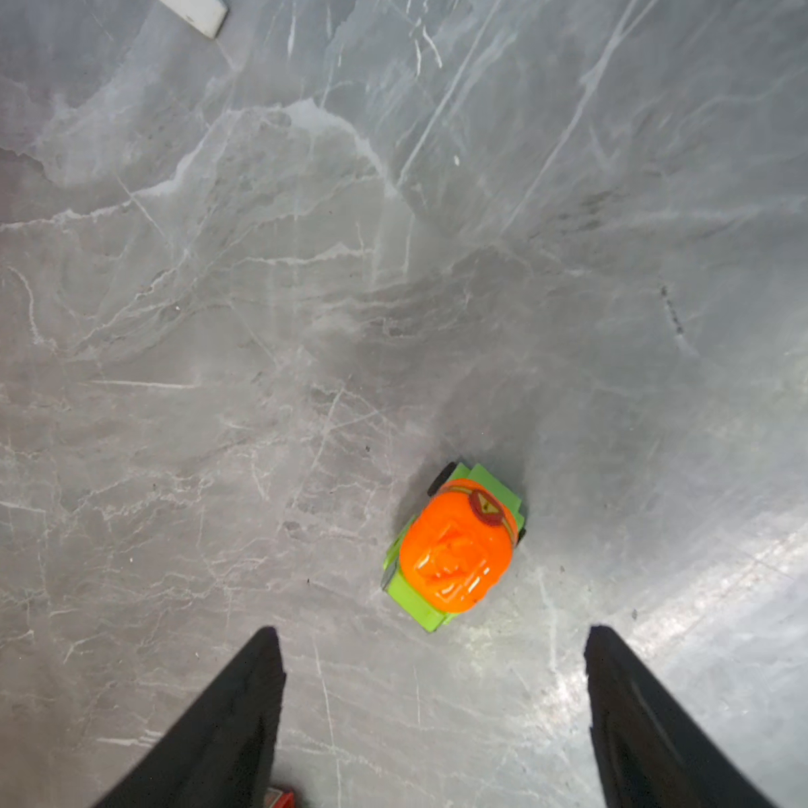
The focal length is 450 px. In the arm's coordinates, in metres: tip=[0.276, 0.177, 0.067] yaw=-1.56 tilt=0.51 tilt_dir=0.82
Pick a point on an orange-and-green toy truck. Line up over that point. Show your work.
Orange-and-green toy truck: pixel (451, 551)
Spot straight below the gripper: (472, 594)
Offset right in the image ≈ -0.007 m
Offset up in the image ≈ 0.010 m
Image right, in the arm's axes = (cos(yaw), sin(yaw)) = (cos(-1.56), sin(-1.56)) = (0.011, -1.000)
Image up, in the arm's axes = (-sin(yaw), cos(yaw)) = (1.000, 0.011)
Move = offset right × image right + offset up × image up = -0.007 × (0.011, -1.000) + 0.010 × (1.000, 0.011) = (0.010, 0.007) m
New position = tip + move = (0.276, 0.177) + (0.010, 0.007) = (0.286, 0.184) m
Distance to move = √(0.010² + 0.007²) = 0.012 m
Lined up already (within 0.02 m)? 0.012 < 0.02, so yes
